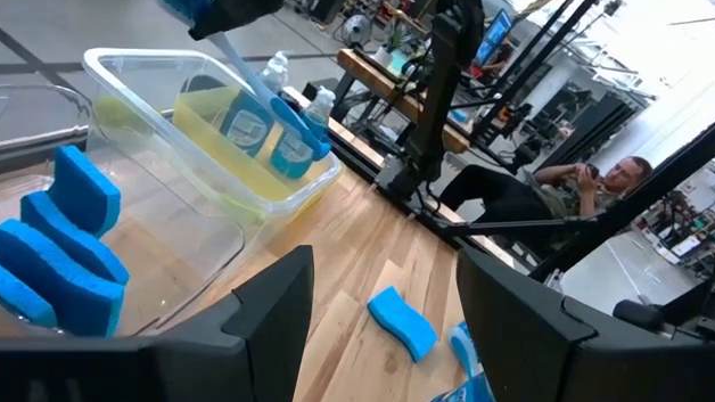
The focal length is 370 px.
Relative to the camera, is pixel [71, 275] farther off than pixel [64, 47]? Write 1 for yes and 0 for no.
0
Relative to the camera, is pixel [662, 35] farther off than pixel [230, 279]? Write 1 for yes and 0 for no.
1
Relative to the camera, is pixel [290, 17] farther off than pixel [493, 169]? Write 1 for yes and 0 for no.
1
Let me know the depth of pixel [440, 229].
about 0.84 m
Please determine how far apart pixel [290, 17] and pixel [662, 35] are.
about 4.63 m
